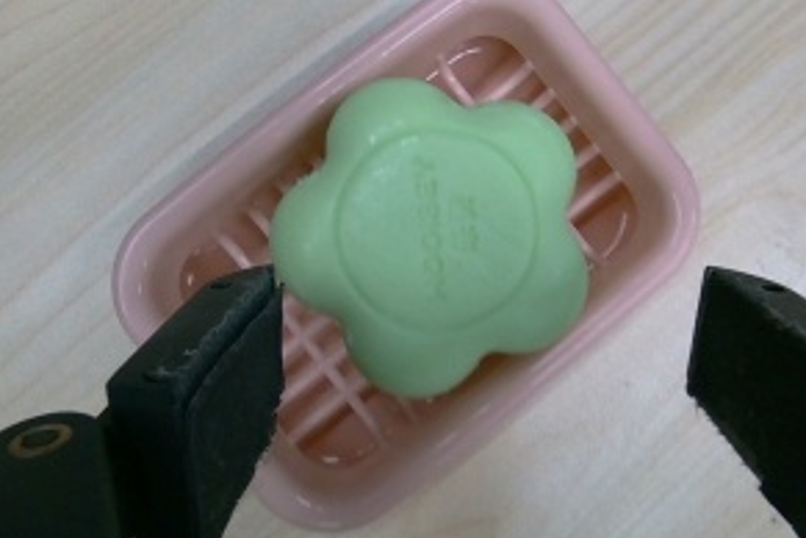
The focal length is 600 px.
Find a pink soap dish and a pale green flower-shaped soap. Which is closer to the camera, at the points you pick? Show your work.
Pink soap dish: at (488, 40), depth: about 15.5 cm
Pale green flower-shaped soap: at (425, 245), depth: about 11.5 cm
Comparison: 11.5 < 15.5
Closer: pale green flower-shaped soap
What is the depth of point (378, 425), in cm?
14.7
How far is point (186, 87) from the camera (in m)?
0.165
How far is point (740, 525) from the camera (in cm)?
16.9
